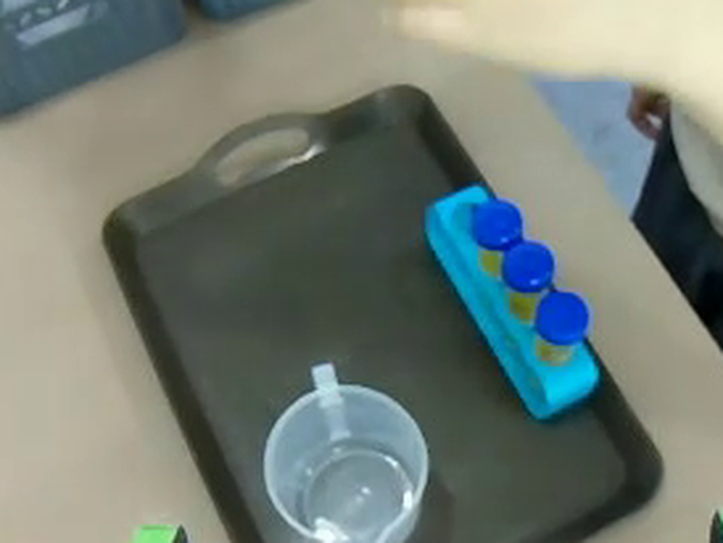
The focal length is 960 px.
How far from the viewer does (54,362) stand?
71.8cm

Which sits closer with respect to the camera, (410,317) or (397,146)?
(410,317)

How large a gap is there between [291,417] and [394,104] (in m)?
0.317

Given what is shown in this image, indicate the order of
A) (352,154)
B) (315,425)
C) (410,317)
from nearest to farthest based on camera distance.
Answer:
(315,425), (410,317), (352,154)

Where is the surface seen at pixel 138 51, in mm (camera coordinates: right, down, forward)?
(-201, -196, 830)

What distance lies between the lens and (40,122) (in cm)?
81.8

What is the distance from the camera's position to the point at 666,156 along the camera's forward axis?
0.862 m

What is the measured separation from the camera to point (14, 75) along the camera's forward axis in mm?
780

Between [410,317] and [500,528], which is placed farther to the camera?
[410,317]

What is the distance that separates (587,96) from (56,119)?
52.11 inches

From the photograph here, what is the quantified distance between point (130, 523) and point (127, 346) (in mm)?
137

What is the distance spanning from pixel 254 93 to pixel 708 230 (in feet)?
1.352

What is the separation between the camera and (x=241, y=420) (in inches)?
26.96

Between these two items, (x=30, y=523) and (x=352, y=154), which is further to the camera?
(x=352, y=154)

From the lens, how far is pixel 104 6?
0.757m

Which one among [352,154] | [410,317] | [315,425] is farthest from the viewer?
[352,154]

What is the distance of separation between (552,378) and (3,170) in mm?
498

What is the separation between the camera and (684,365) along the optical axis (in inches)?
26.97

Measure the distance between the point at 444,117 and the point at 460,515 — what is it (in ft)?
1.020

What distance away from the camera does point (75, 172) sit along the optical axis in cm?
79.3

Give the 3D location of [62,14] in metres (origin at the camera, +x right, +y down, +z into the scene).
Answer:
(-0.248, -0.209, 0.745)

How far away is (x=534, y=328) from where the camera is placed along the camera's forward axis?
0.635m

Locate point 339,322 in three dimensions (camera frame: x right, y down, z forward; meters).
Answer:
(-0.017, 0.038, 0.714)
